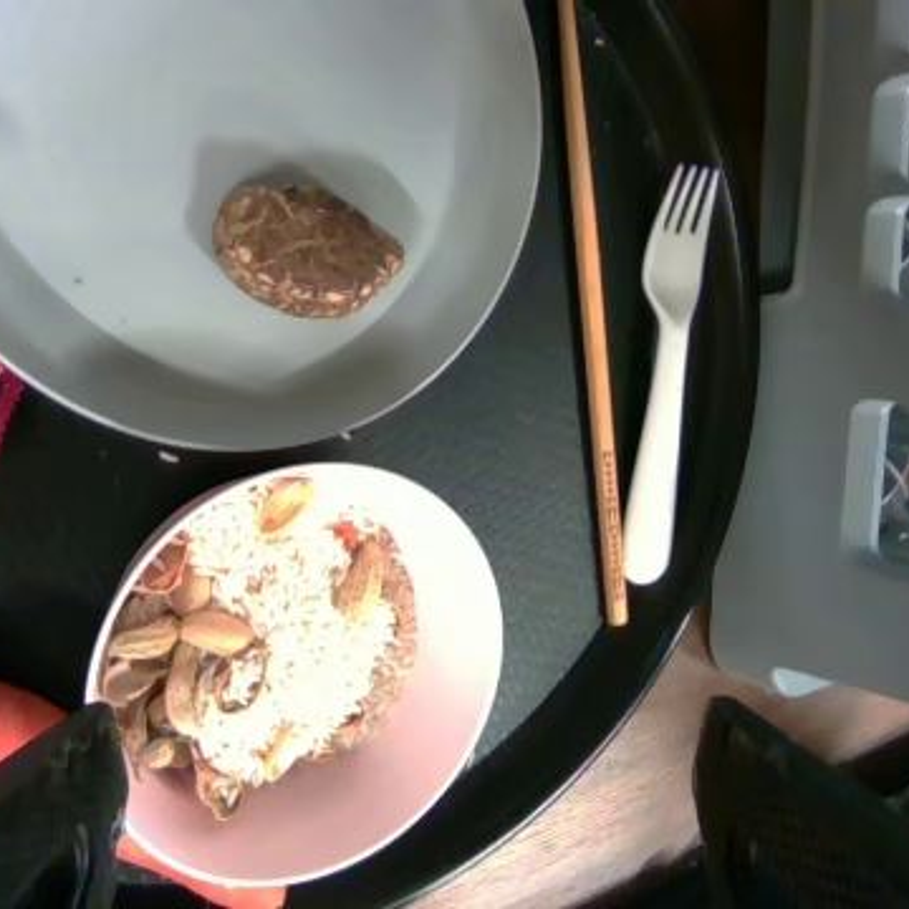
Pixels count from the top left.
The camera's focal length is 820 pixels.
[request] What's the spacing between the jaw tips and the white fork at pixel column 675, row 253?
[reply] Close to 261 millimeters.
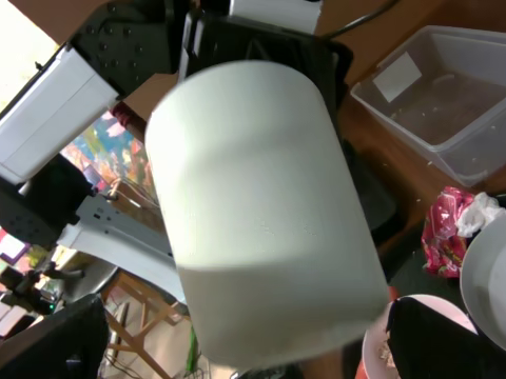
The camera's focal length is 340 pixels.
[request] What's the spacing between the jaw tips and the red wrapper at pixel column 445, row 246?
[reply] Close to 419 millimeters.
